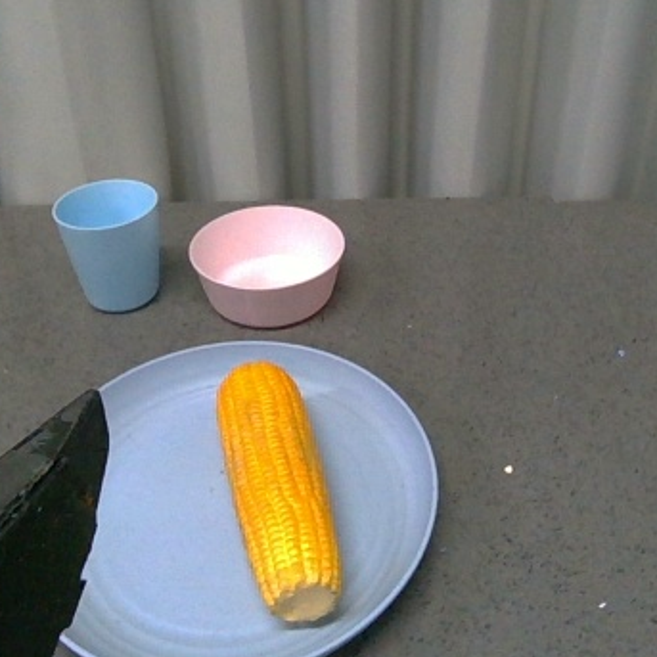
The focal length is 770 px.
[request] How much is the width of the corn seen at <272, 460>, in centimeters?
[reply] About 4.7 centimeters across.
